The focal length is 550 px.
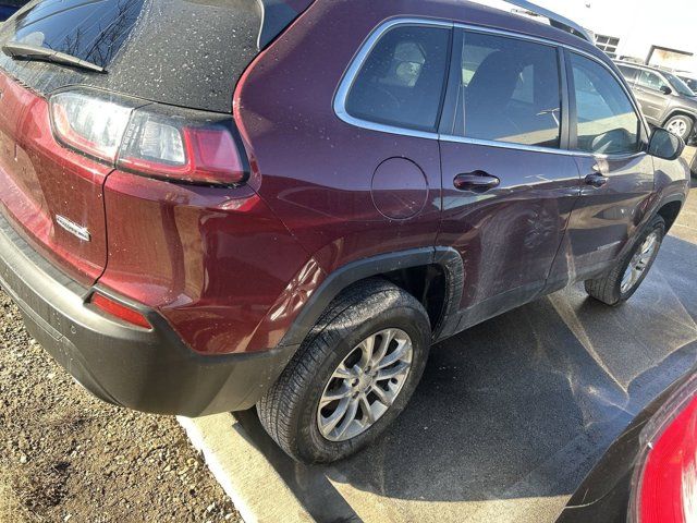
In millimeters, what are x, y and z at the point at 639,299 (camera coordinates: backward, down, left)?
(-4621, 316, -2451)

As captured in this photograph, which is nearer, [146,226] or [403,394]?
[146,226]

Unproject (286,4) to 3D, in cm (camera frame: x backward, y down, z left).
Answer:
(-177, -83, 20)

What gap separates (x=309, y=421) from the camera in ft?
6.97

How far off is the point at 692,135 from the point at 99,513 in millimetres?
15372

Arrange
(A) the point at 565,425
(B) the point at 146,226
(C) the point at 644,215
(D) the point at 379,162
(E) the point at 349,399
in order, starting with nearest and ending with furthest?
(B) the point at 146,226 < (D) the point at 379,162 < (E) the point at 349,399 < (A) the point at 565,425 < (C) the point at 644,215

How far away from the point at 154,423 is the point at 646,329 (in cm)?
349

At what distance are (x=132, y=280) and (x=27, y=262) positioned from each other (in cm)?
51

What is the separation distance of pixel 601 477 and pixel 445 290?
1.08 metres

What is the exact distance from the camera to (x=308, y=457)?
7.33ft

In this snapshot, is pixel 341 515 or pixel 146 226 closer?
pixel 146 226

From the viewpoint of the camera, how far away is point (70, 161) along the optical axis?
5.36 ft

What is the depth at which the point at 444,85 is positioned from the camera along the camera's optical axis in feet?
7.29

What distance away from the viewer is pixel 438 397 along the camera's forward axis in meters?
2.92

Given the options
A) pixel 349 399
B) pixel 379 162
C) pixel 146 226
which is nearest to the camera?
pixel 146 226

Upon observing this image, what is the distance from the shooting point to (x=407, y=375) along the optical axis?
247 cm

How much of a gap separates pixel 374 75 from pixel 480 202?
718mm

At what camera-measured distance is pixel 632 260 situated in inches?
164

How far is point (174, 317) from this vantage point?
161 cm

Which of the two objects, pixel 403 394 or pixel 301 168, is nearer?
pixel 301 168

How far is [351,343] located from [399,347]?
0.37 m

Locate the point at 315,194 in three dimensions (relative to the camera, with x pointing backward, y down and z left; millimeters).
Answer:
(-1744, -213, 105)

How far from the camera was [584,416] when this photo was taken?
9.77 ft
